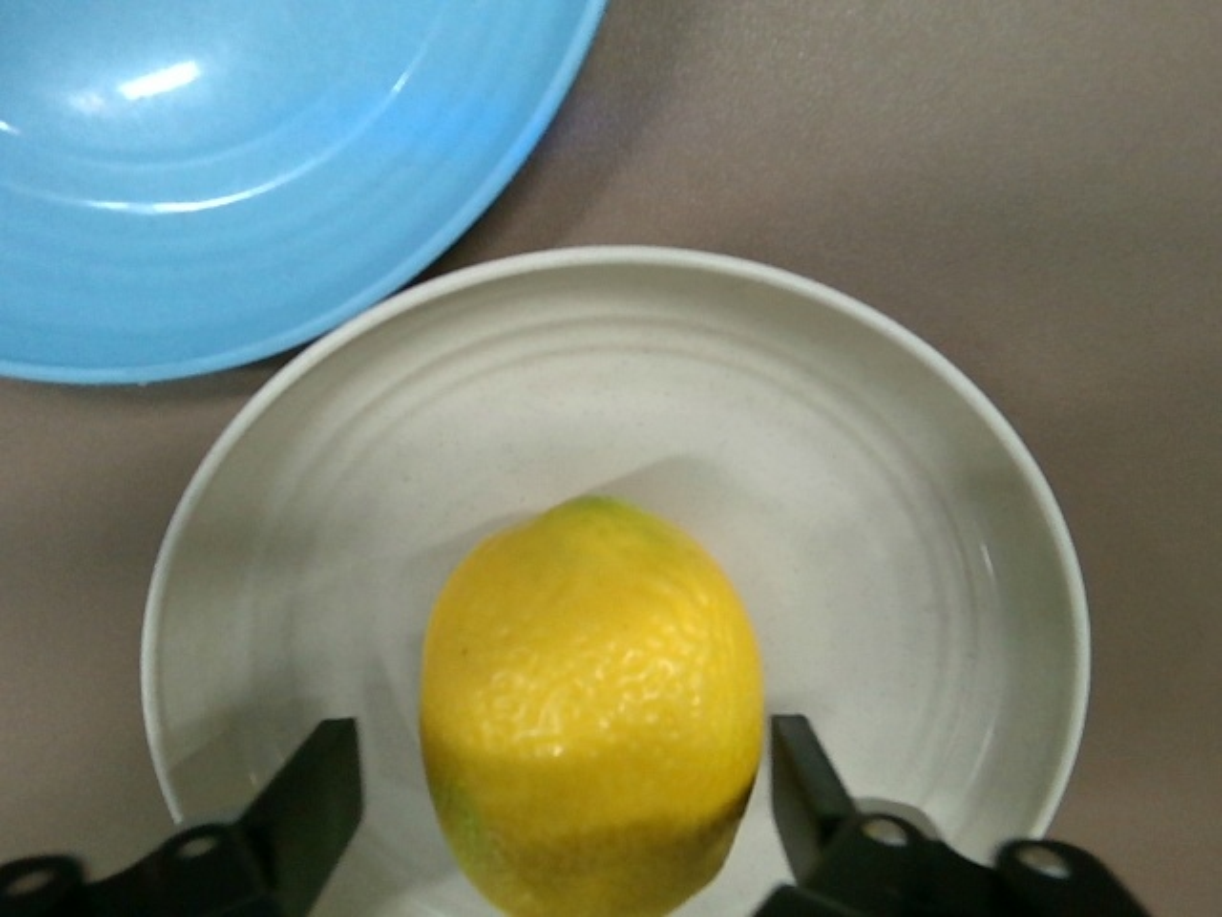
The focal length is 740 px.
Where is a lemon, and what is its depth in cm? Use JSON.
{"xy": [594, 698], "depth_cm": 12.0}
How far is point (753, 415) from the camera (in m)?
0.148
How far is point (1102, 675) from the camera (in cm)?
17.2
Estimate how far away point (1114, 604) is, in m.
0.167
